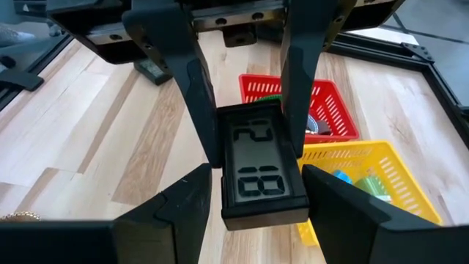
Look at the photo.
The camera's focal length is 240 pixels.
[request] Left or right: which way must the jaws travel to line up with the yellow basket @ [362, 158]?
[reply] I'm going with right.
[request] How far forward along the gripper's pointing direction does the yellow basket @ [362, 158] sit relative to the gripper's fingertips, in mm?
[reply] About 197 millimeters, forward only.
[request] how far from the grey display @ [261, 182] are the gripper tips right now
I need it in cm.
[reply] Looks like 0.9 centimeters.
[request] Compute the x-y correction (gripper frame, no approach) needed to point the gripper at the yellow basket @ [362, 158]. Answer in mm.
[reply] Move 165 millimeters to the right and 91 millimeters down.
